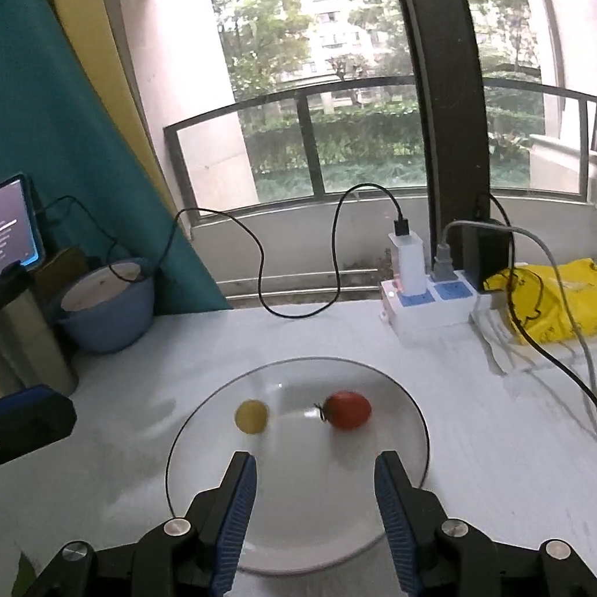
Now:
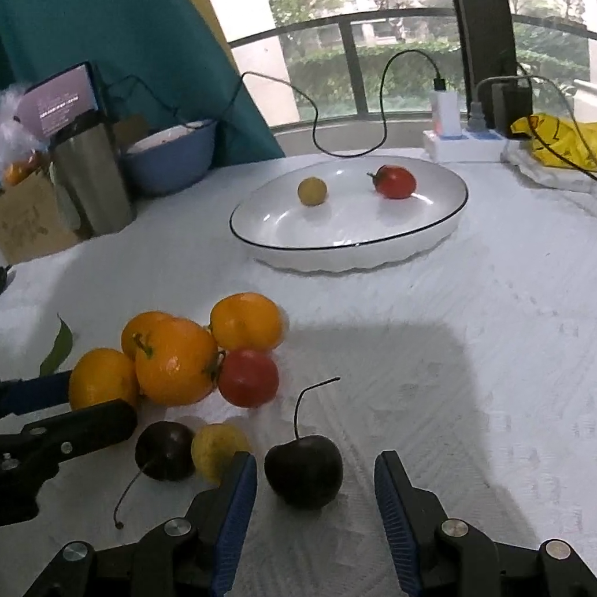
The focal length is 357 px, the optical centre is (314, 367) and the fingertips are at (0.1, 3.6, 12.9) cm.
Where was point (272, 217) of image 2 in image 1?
[210, 456]
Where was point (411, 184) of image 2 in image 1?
[365, 411]
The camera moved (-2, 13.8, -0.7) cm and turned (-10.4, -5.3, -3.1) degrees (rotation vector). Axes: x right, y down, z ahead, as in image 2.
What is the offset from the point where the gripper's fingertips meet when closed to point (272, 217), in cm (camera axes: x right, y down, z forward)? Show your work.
Same point in image 1: (210, 456)
Lens distortion: too large to triangulate
Depth ≈ 27.5 cm
Right of the camera ≈ -3.5 cm
Down from the camera ≈ -12.4 cm
From the fingertips = (right, down, depth) − fingertips = (-3.5, -12.4, 27.5) − (0.1, 3.6, 12.9) = (-3.6, -16.0, 14.6) cm
Between the fingers? no
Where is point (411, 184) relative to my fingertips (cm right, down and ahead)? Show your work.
Same point in image 1: (365, 411)
Lens distortion: too large to triangulate
Depth ≈ 25.1 cm
Right of the camera ≈ 7.7 cm
Down from the camera ≈ -14.7 cm
From the fingertips = (right, down, depth) − fingertips = (7.7, -14.7, 25.1) − (0.1, 3.6, 12.9) = (7.6, -18.3, 12.2) cm
Between the fingers? no
